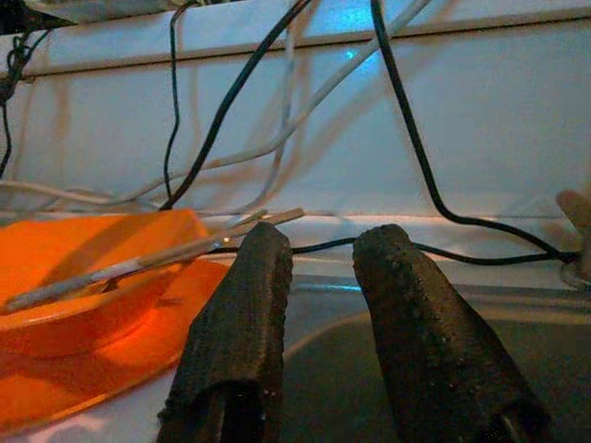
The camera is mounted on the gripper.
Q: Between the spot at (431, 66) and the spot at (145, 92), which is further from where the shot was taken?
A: spot at (145, 92)
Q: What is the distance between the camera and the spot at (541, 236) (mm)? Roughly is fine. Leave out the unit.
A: 312
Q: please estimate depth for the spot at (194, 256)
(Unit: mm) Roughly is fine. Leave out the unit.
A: 242
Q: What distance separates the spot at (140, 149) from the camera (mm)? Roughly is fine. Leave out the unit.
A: 388
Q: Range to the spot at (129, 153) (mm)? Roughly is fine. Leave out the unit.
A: 393
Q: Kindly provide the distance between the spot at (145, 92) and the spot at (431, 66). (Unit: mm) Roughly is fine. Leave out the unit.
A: 272
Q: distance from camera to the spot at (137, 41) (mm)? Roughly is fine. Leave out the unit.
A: 343
